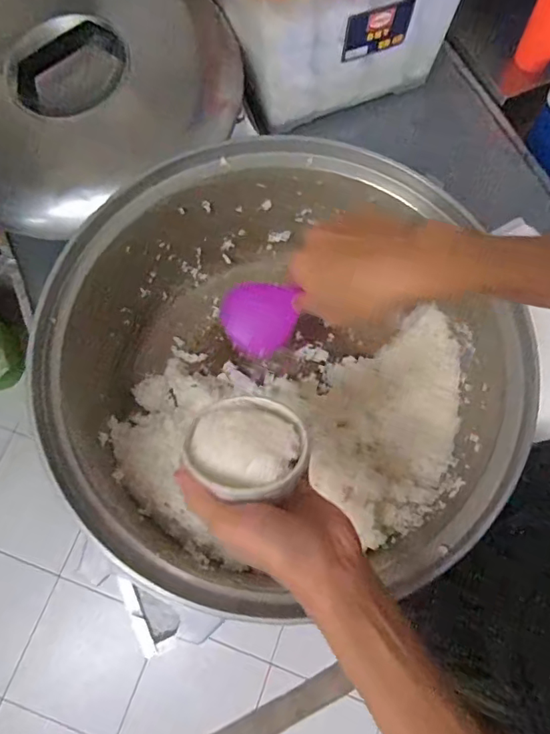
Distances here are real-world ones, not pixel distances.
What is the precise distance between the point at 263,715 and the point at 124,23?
1.454 metres

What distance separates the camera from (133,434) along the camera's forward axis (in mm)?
584

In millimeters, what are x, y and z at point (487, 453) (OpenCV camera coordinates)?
(201, 82, 478)

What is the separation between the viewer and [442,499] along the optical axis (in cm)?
49.5

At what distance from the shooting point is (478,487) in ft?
1.511

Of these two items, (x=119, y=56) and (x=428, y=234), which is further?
(x=119, y=56)

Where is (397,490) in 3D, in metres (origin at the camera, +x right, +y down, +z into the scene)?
(0.131, 0.132, 0.542)

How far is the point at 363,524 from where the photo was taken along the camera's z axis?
0.500 m

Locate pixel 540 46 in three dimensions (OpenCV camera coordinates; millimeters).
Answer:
(410, -495, 782)

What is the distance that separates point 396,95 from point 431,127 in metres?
0.074

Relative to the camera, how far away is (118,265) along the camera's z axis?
1.994 ft

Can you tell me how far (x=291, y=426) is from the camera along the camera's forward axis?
0.378m

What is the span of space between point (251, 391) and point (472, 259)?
353 millimetres

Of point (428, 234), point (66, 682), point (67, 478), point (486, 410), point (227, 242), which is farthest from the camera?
point (66, 682)

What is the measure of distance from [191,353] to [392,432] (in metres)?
0.272

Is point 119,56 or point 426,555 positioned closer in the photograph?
point 426,555

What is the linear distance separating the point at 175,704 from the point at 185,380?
106.1 centimetres

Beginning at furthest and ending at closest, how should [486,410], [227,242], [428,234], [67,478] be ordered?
[227,242], [486,410], [67,478], [428,234]

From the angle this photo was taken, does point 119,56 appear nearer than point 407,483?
No

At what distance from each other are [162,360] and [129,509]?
0.737 feet

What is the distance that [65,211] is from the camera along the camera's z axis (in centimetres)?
66.4

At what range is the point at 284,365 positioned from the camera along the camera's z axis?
660mm

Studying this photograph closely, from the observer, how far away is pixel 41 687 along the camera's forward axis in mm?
1280
